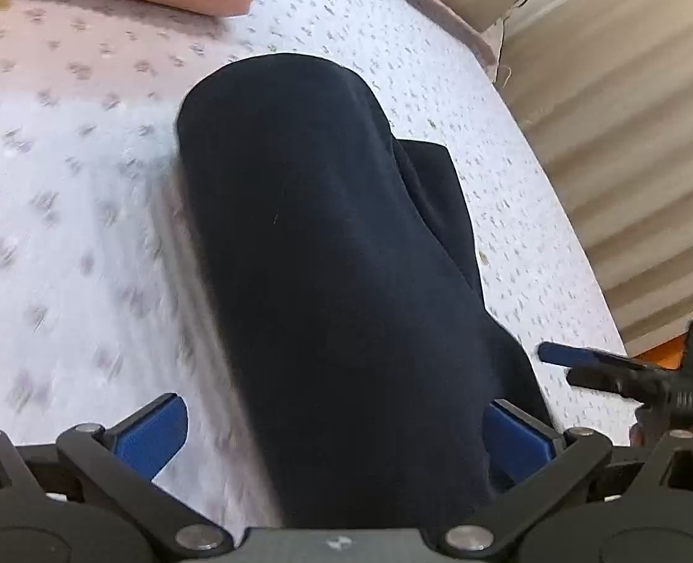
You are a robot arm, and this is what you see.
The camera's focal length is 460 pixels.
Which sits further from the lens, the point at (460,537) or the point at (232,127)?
point at (232,127)

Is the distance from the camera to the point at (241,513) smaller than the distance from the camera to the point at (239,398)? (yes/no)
Yes.

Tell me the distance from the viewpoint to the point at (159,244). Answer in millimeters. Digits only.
198

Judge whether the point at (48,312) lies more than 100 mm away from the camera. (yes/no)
Yes.

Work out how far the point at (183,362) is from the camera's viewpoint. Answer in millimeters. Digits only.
182

